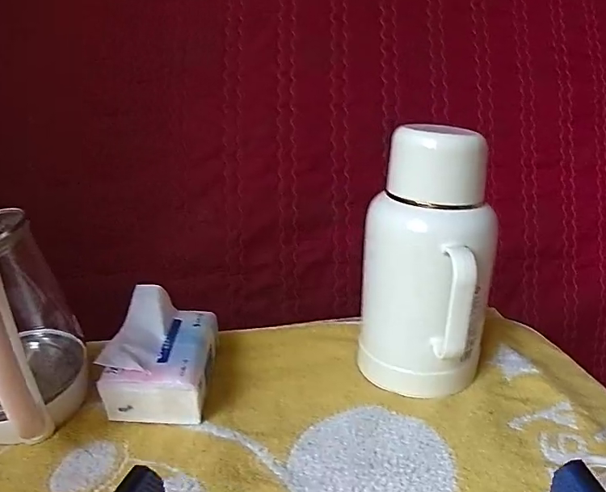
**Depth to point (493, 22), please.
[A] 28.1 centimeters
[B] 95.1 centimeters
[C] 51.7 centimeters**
[B] 95.1 centimeters

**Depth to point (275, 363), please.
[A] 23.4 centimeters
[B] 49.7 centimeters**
[B] 49.7 centimeters

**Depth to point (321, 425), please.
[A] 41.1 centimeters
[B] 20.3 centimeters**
[A] 41.1 centimeters

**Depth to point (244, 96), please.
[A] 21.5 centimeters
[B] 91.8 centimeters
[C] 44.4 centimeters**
[B] 91.8 centimeters

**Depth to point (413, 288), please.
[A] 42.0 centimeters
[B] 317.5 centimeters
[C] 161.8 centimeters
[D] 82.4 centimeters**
[A] 42.0 centimeters

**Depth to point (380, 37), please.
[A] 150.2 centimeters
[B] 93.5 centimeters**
[B] 93.5 centimeters

